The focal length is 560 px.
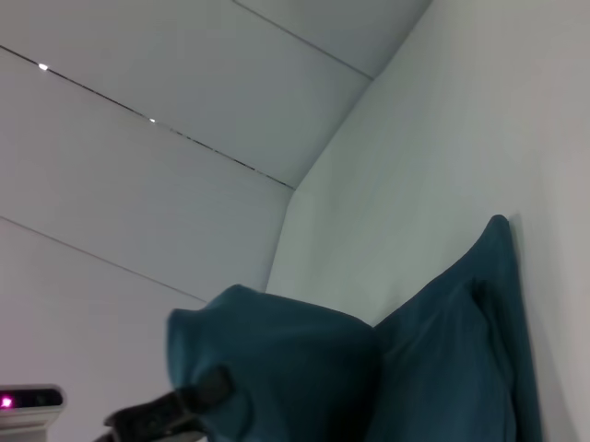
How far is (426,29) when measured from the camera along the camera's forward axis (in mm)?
921

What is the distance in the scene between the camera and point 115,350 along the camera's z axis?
0.997 metres

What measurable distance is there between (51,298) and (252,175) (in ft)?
1.758

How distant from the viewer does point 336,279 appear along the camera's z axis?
79.0 cm

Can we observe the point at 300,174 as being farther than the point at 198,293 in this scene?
Yes

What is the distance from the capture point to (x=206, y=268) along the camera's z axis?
116.9cm

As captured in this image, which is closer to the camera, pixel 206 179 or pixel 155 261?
pixel 155 261

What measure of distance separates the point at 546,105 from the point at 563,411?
0.269 meters

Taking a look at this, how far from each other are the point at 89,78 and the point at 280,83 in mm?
422

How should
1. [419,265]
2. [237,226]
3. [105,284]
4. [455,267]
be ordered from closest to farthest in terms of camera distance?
[455,267], [419,265], [105,284], [237,226]

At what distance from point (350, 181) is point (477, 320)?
1.825 ft

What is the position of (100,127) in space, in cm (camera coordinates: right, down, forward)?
(-43.4, -20.8, 122.4)

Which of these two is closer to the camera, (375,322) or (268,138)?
(375,322)

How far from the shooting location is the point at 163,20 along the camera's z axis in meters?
1.090

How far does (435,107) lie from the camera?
2.378ft

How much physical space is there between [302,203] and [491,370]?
86.8 cm

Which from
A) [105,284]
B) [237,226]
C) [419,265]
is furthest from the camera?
[237,226]

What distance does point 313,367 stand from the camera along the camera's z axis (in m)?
0.468

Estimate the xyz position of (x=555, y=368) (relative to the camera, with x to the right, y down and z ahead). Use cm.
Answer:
(15.4, 8.8, 34.1)

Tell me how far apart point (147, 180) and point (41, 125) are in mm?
238

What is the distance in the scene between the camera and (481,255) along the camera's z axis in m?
0.469

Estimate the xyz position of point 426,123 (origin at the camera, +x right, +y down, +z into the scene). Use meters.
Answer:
(0.164, -0.130, 0.732)

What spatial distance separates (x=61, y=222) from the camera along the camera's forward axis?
108.8 centimetres
